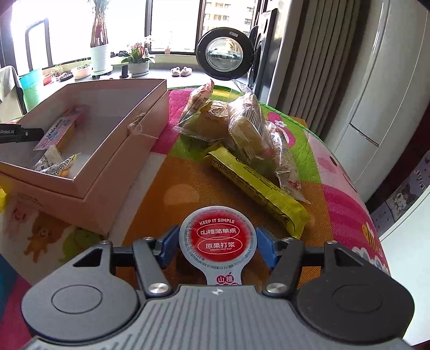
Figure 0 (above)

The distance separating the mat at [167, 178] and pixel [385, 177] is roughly 89 cm.
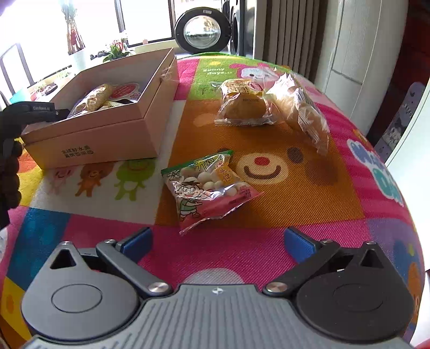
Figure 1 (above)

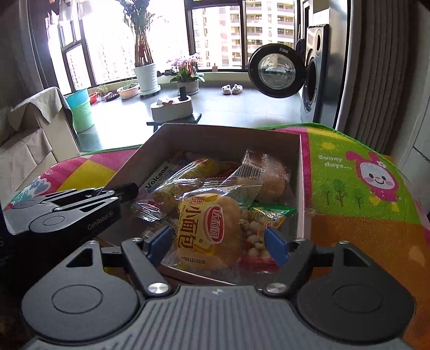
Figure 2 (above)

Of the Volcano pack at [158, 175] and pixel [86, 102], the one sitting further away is pixel [86, 102].
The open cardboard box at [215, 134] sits 27 cm from the camera.
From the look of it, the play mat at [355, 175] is 26 cm from the camera.
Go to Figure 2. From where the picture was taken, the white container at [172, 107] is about 106 cm away.
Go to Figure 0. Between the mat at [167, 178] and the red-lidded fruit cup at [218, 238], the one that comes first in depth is the red-lidded fruit cup.
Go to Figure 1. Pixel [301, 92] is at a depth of 17 cm.
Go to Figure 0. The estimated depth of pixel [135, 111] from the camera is 18 cm.
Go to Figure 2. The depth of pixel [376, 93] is 54 cm.
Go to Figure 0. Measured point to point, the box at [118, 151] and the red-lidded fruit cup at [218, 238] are 11 cm apart.
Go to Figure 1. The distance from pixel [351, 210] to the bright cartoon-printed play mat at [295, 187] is 6 cm.
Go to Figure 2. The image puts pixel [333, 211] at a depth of 22 cm.
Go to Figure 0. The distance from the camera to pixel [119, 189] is 17 cm.
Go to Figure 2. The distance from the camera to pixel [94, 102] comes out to 259 cm.
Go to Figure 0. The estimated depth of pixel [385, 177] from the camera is 64 cm.
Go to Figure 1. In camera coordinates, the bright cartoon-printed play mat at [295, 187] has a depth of 18 cm.
